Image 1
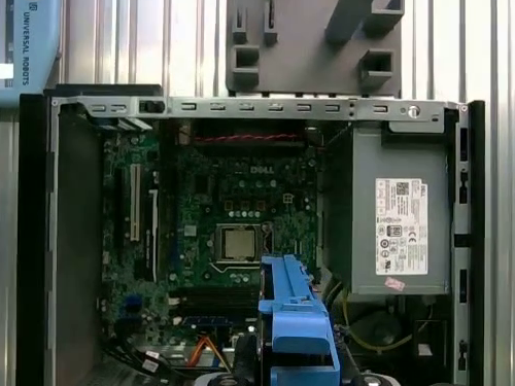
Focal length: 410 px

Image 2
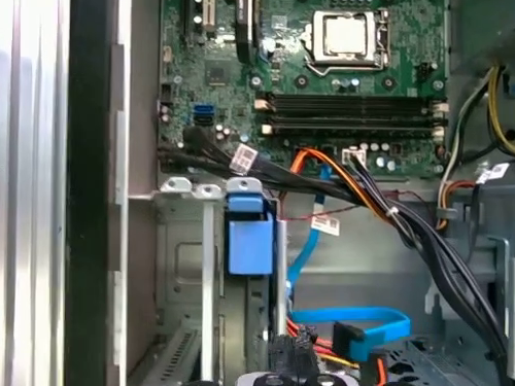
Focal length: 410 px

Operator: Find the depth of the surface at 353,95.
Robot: approximately 34.6 centimetres
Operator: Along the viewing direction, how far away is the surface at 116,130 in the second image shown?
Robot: approximately 19.5 centimetres
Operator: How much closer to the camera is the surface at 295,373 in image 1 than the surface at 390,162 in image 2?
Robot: 21.2 centimetres
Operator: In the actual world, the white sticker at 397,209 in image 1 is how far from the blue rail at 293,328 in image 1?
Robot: approximately 22.0 centimetres
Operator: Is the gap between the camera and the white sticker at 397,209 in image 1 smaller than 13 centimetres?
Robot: no
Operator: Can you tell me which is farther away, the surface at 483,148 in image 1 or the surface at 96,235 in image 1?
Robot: the surface at 96,235 in image 1
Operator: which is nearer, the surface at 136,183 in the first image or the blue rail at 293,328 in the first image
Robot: the blue rail at 293,328 in the first image
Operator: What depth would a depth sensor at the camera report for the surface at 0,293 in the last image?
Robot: approximately 36.2 centimetres
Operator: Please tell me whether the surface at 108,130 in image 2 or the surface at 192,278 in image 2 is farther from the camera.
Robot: the surface at 192,278 in image 2
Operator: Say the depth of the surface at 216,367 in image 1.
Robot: approximately 42.0 centimetres
